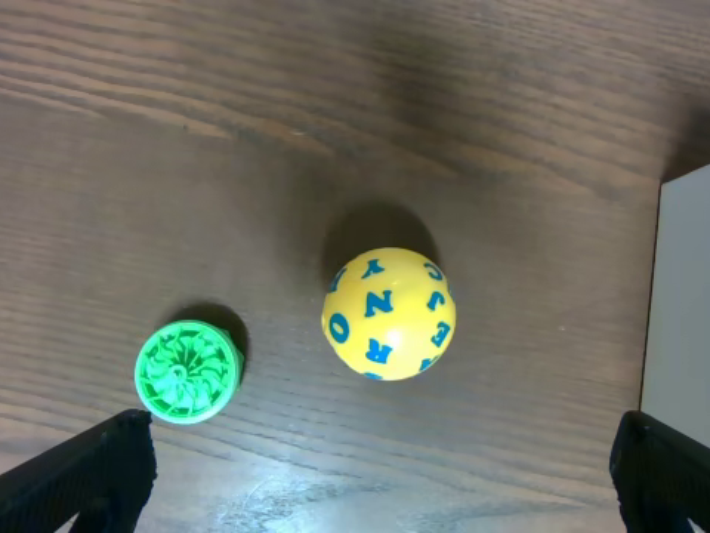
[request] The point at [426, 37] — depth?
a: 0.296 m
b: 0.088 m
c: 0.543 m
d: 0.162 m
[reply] a: 0.296 m
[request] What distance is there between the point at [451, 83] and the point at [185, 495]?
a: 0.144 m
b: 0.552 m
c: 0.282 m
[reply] c: 0.282 m
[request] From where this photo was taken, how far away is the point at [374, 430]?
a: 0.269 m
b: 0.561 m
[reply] a: 0.269 m
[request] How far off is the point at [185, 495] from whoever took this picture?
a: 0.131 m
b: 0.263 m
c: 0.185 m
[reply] b: 0.263 m
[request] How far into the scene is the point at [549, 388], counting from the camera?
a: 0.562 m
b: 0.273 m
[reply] b: 0.273 m
